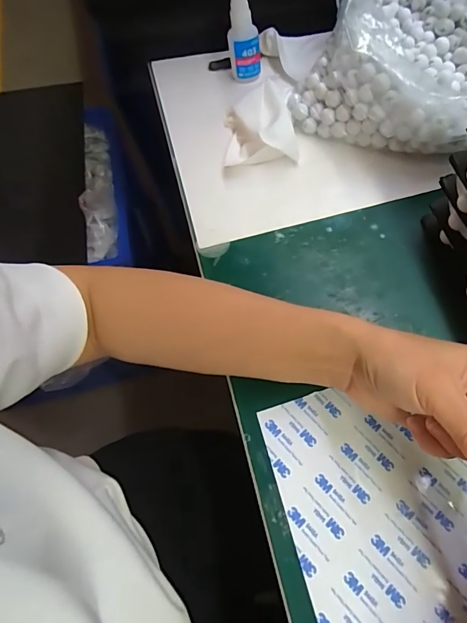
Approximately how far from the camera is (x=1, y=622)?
22.9 cm

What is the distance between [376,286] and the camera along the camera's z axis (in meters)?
0.34

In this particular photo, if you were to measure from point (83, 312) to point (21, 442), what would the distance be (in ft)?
0.28

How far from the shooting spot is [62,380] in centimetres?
100.4

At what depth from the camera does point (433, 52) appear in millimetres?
368

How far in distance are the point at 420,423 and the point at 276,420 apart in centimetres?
10.6

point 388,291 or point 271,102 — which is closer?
point 388,291

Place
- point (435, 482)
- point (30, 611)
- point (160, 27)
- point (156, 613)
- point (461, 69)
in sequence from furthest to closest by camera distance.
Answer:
point (160, 27) → point (461, 69) → point (156, 613) → point (435, 482) → point (30, 611)

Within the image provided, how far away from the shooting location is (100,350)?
1.139ft

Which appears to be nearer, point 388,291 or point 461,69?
point 388,291

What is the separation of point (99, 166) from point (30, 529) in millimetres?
709

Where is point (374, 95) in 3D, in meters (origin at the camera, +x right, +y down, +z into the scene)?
(0.140, -0.208, 0.365)

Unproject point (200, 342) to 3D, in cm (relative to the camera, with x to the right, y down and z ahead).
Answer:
(-1.6, 2.0, 29.6)

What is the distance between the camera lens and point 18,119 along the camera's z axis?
36.20 inches

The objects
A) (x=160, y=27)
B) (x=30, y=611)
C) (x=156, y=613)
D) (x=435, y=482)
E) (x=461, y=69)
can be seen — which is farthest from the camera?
(x=160, y=27)

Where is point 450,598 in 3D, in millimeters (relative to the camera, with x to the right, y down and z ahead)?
(138, 177, 241)

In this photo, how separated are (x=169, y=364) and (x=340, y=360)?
0.454ft

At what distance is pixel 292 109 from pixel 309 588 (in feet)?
1.38

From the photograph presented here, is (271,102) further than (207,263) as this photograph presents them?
Yes

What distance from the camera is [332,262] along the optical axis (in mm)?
360

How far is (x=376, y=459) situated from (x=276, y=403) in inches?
3.23

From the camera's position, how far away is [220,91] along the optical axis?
1.578 feet

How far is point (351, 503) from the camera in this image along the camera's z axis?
10.78 inches
